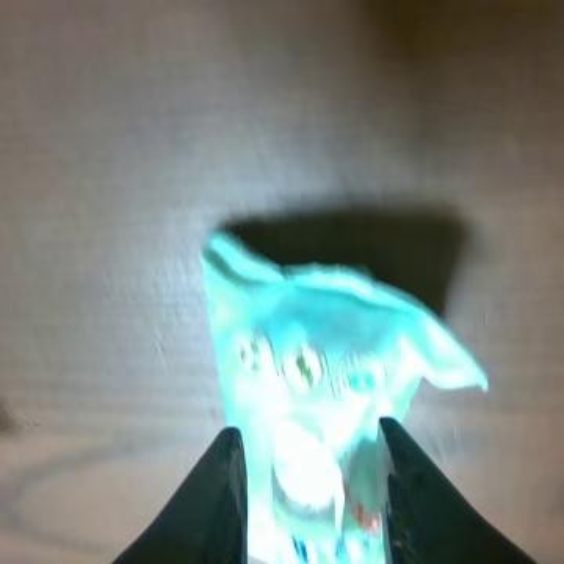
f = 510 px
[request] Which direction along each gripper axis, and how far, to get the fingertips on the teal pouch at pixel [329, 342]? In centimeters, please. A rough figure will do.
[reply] Right 1 cm / up 1 cm / forward 4 cm
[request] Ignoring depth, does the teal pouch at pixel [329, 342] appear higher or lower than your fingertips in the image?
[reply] Higher
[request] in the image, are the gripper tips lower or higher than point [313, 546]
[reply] Higher
